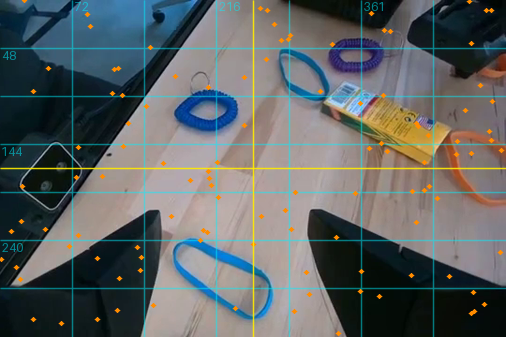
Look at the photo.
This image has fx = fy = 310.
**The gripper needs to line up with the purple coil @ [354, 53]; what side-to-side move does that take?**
0.138 m to the right

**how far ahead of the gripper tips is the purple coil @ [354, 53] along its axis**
~0.244 m

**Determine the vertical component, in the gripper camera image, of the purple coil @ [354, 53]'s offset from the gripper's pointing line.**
0.057 m up

